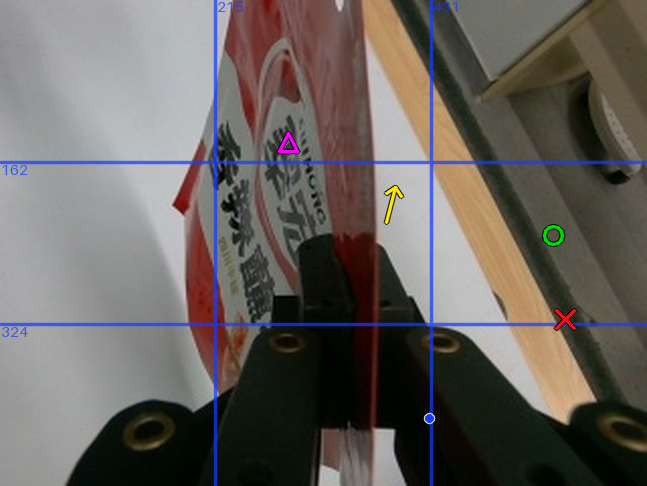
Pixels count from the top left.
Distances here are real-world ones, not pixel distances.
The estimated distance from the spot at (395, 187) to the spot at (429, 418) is 15.1 inches.
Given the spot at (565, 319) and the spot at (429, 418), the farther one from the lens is the spot at (565, 319).
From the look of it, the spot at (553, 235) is 58.0 inches from the camera.
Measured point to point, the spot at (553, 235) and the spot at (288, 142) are 60.8 inches apart.
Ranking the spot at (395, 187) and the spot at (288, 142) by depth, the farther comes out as the spot at (395, 187).
